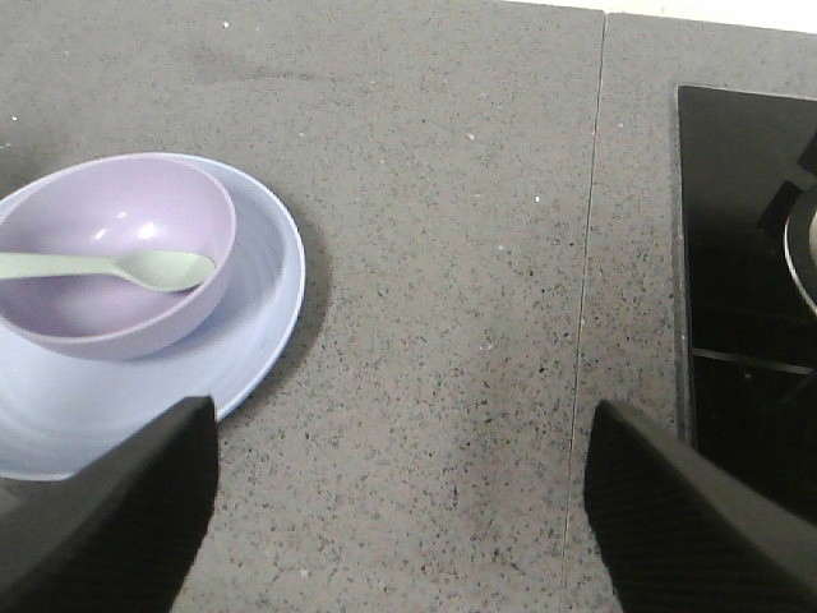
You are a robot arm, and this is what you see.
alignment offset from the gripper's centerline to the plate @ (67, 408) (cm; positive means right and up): (-18.4, -11.4)
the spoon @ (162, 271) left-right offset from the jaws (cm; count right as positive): -14.8
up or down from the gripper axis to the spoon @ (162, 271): down
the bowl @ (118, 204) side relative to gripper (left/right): left
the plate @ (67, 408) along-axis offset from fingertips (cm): 19.9
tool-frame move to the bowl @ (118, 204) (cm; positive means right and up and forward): (-18.4, -2.7, 30.1)
